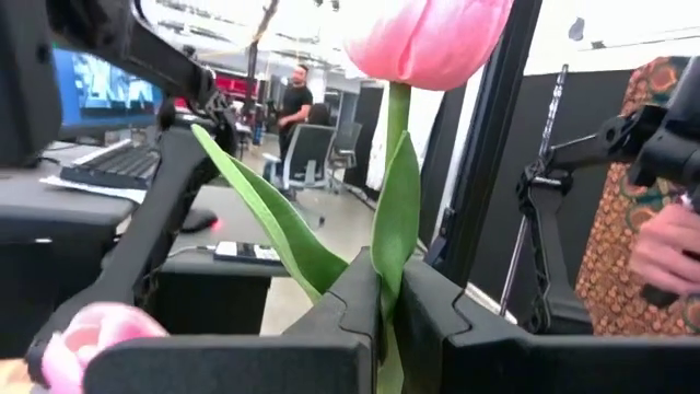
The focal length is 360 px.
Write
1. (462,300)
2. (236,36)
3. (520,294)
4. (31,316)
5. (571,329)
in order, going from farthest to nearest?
(236,36) → (520,294) → (31,316) → (571,329) → (462,300)

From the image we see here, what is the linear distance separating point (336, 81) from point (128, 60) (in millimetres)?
5305

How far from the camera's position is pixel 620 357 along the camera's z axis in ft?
0.114

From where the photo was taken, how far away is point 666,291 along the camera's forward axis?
40.7 centimetres

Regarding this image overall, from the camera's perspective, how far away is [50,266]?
1.975 ft

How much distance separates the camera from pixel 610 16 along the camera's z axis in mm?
3086

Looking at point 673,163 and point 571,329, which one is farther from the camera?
point 571,329

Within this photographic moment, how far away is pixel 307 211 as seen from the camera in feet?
13.204

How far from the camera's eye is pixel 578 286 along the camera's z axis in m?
2.026

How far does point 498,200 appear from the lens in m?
2.783

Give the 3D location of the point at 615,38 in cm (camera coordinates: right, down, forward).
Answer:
(226.7, -139.7, 303.3)

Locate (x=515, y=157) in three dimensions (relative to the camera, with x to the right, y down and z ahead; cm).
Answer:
(121.3, -32.3, 263.8)

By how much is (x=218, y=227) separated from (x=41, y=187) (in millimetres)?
323

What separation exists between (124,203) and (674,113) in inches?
32.40

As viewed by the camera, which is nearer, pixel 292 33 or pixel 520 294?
pixel 520 294

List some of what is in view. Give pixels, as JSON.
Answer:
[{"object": "light pink artificial tulip", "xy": [430, 39]}]

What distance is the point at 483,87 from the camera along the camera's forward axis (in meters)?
0.374

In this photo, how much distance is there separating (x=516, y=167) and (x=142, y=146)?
7.966ft
